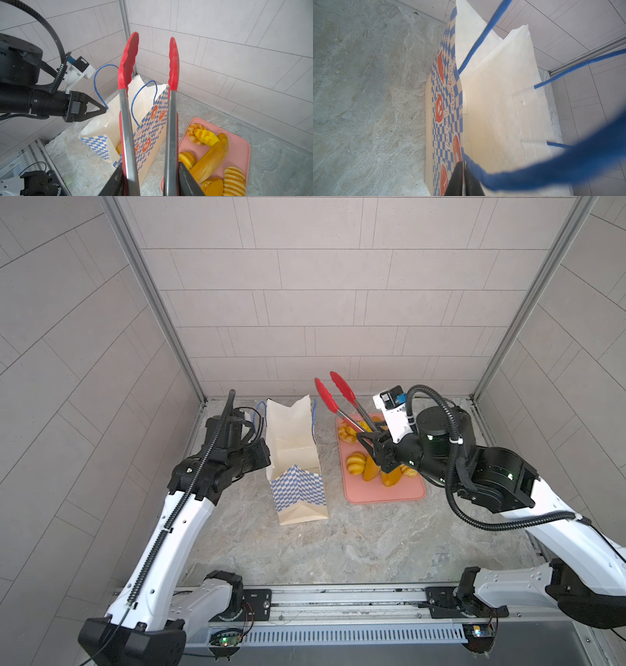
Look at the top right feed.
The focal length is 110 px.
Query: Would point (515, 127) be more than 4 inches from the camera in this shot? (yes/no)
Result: Yes.
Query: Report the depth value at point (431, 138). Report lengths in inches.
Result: 10.8 inches.
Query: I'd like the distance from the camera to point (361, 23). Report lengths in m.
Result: 0.324 meters.
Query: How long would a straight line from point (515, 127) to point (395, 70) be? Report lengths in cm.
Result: 36.1 centimeters.
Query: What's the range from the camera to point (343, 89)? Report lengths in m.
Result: 0.272 meters.
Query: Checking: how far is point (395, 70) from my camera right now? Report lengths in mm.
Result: 334 millimeters.
